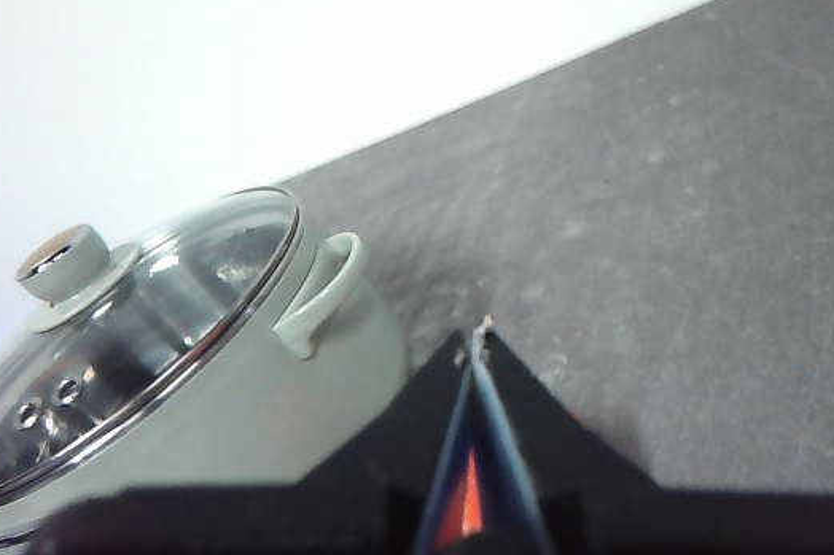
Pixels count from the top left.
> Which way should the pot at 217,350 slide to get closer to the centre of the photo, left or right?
Right.
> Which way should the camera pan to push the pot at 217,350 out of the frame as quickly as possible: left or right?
Right.
